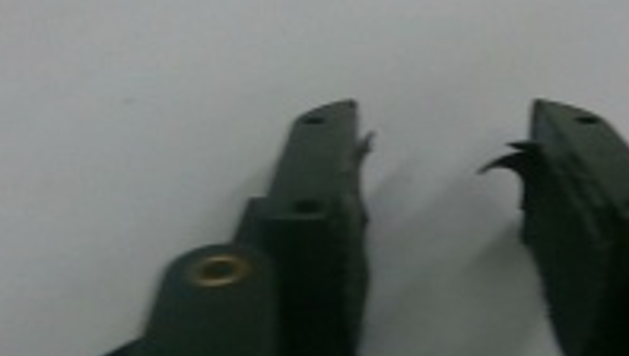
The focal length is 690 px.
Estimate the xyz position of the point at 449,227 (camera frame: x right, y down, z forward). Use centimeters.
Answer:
(2.2, 0.8, 10.9)

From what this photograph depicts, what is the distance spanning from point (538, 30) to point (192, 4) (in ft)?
0.216

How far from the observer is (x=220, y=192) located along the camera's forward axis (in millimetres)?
114

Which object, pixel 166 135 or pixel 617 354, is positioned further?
pixel 166 135

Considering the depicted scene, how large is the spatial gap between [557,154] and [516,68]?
0.041 metres

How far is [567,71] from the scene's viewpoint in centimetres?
12.2

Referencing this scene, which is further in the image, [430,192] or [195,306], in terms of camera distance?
[430,192]

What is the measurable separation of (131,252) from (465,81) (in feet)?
0.208

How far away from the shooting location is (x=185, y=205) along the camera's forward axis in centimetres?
11.4

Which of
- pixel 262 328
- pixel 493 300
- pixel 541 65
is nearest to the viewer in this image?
pixel 262 328

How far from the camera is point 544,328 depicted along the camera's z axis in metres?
0.100

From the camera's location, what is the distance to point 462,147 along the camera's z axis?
11.6cm

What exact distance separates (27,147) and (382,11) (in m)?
0.067

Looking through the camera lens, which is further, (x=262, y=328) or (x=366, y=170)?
(x=366, y=170)

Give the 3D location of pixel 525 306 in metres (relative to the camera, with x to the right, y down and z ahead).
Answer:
(0.032, 0.020, 0.102)

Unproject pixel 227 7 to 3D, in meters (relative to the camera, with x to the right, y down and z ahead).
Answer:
(-0.016, -0.032, 0.133)

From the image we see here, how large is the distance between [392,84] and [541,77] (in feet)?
0.090

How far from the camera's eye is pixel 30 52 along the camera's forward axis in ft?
0.427

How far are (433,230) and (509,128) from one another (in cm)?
2.4

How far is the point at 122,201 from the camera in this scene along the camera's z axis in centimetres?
11.5

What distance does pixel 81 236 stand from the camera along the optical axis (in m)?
0.112

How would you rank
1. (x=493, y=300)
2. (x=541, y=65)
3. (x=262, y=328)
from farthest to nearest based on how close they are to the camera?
(x=541, y=65)
(x=493, y=300)
(x=262, y=328)

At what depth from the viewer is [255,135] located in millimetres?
119
